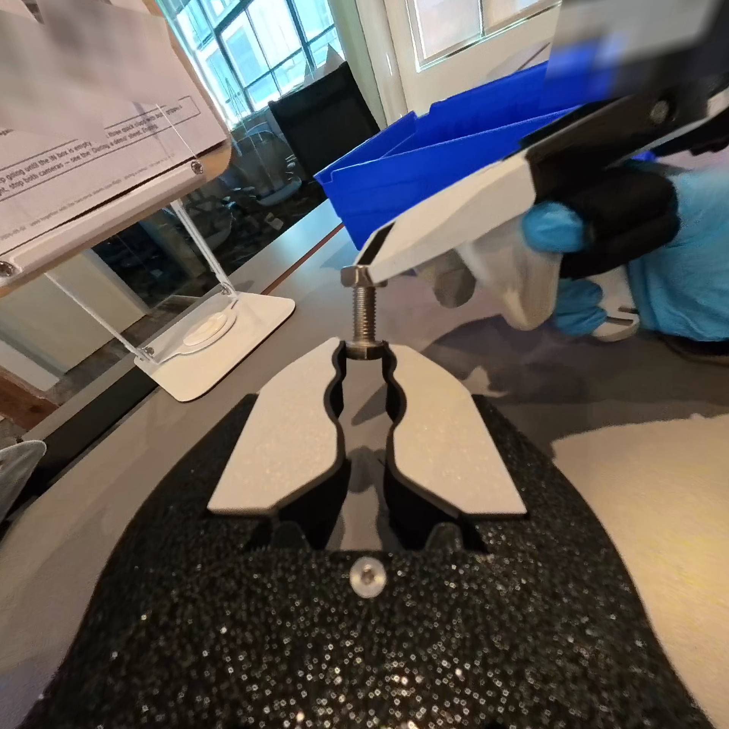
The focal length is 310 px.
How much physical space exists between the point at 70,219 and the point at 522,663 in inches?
15.89

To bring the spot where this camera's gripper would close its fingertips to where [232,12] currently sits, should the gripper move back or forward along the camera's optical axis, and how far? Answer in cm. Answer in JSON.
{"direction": "forward", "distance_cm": 391.3}

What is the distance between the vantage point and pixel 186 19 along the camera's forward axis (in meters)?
4.391

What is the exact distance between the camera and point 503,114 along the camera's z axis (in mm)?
372

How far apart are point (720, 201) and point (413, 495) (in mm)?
142

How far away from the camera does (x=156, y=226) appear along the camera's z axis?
3.203 metres

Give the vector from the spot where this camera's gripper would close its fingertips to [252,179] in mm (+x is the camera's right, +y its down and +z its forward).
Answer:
(-1162, -1910, 3034)

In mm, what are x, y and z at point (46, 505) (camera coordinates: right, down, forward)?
(-283, 125, 272)

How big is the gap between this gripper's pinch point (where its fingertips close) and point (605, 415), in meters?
0.127

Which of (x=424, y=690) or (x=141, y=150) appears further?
(x=141, y=150)

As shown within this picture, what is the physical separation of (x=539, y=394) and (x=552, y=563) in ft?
0.458

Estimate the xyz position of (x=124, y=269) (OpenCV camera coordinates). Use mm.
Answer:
(-2506, -990, 3197)

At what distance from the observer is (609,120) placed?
8.6 cm

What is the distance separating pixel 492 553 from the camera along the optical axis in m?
0.057

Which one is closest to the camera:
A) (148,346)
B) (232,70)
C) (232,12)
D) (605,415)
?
(605,415)

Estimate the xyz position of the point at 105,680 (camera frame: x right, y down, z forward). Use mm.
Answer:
(-33, 41, 39)

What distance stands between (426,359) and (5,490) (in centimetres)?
41.9

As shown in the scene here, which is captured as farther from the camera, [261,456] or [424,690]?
[261,456]

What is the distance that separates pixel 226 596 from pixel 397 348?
9.0 centimetres

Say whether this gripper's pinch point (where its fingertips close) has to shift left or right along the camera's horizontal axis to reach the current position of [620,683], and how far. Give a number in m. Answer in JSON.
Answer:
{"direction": "right", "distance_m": 0.033}

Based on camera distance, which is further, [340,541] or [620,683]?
[340,541]

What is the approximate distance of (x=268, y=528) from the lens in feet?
0.205

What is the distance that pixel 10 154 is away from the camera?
243 mm

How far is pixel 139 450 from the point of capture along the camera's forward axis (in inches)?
11.07

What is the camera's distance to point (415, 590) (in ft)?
0.158

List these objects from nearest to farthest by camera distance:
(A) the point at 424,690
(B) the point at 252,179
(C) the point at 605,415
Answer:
(A) the point at 424,690, (C) the point at 605,415, (B) the point at 252,179

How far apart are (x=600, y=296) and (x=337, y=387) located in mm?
137
